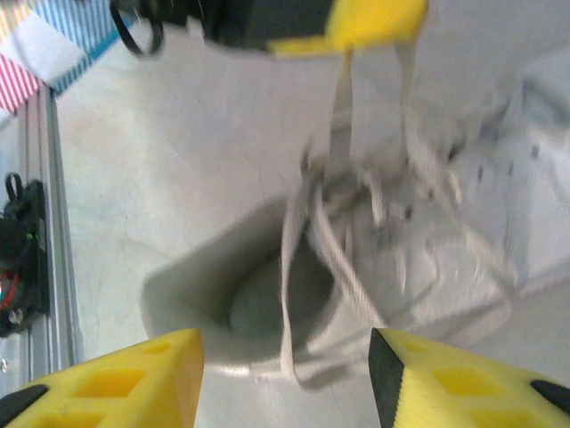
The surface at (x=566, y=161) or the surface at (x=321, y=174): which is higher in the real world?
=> The one that's higher is the surface at (x=321, y=174).
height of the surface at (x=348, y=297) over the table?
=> The surface at (x=348, y=297) is 9.3 cm above the table.
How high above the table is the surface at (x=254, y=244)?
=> Measured up from the table, the surface at (x=254, y=244) is at 8.5 cm.
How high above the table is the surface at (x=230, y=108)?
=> Relative to the table, the height of the surface at (x=230, y=108) is 0.0 cm.
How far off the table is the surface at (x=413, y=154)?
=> Measured up from the table, the surface at (x=413, y=154) is at 9.5 cm.
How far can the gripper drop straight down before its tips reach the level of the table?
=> The fingertips are 13.8 cm off the table.
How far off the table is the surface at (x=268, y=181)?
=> Relative to the table, the height of the surface at (x=268, y=181) is 0.0 cm.
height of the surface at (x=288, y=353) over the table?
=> Relative to the table, the height of the surface at (x=288, y=353) is 8.9 cm.
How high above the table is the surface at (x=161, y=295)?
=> The surface at (x=161, y=295) is 11.3 cm above the table.
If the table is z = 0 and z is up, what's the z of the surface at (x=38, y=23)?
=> Relative to the table, the height of the surface at (x=38, y=23) is 5.8 cm.
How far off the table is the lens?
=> The camera is 22.7 cm above the table.
